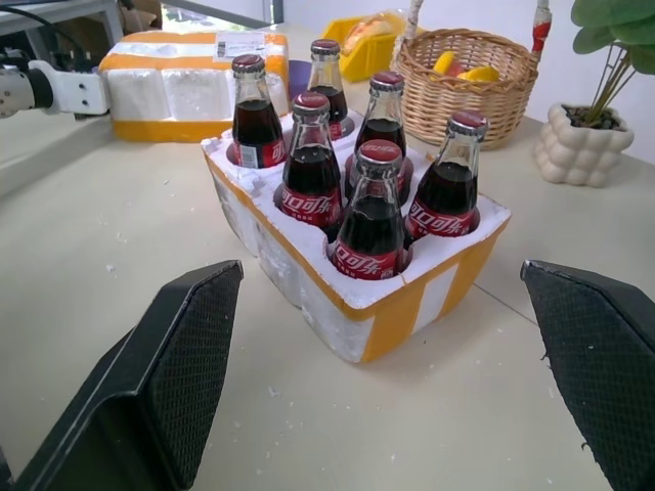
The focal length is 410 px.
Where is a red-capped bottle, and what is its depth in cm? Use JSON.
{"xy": [260, 148], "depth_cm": 37.6}
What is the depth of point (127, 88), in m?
0.52
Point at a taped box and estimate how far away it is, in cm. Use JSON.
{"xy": [362, 317], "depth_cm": 27.8}
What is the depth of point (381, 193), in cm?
26.4
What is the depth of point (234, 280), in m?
0.09
